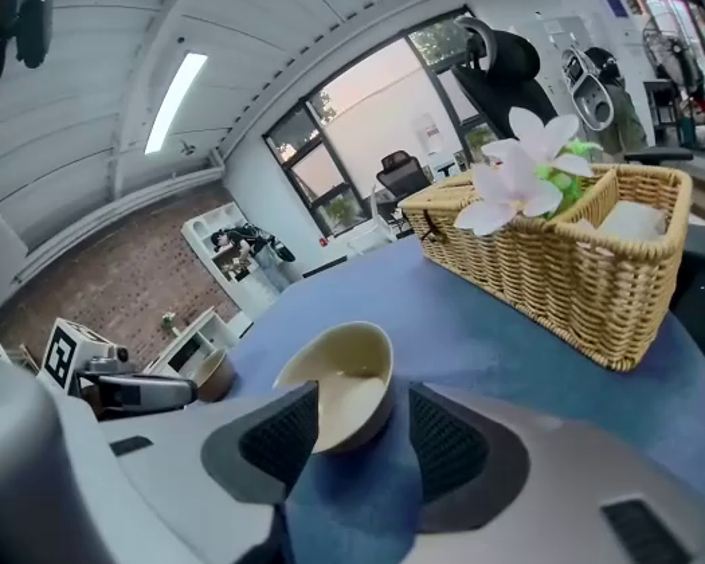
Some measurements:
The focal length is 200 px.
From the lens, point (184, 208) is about 9.1 feet away.
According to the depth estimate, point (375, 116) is 7.8 feet from the camera.
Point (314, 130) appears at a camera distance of 9.0 feet.
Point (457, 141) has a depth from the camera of 7.2 feet.
